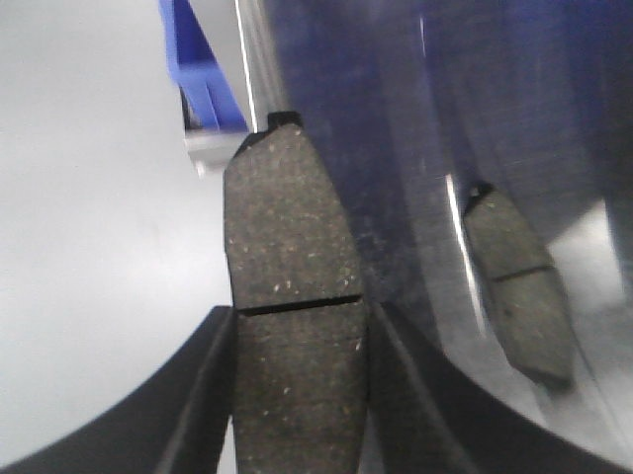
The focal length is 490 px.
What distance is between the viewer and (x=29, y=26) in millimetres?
1346

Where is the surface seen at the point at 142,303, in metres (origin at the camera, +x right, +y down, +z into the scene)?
(-0.366, 0.200, 1.102)

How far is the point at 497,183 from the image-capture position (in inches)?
11.05

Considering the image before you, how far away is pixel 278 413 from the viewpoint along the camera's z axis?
4.49 inches

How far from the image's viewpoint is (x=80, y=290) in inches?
43.98

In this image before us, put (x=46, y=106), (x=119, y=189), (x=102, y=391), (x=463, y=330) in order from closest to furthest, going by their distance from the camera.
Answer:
1. (x=463, y=330)
2. (x=102, y=391)
3. (x=119, y=189)
4. (x=46, y=106)

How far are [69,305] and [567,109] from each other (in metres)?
1.101

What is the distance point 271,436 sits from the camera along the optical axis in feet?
0.374

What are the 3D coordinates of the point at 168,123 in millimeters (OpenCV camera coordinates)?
(-343, -229, 1226)

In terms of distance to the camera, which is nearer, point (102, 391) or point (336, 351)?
point (336, 351)

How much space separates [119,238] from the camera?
3.760 feet

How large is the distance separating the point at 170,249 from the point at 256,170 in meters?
1.054

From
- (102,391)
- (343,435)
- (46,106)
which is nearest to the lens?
(343,435)

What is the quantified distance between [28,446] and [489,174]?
3.752 ft

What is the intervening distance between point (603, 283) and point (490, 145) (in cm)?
9.6

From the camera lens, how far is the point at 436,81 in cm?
31.0

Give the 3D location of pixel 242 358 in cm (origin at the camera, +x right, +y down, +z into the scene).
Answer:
(-1.5, 3.4, 11.5)

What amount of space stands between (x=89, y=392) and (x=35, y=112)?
0.718 metres

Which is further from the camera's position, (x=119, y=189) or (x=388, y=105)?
(x=119, y=189)

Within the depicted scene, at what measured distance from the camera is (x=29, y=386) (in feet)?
3.494

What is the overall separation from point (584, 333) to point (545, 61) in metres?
0.165

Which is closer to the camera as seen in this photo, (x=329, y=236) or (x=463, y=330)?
(x=329, y=236)

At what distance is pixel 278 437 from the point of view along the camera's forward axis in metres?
0.114
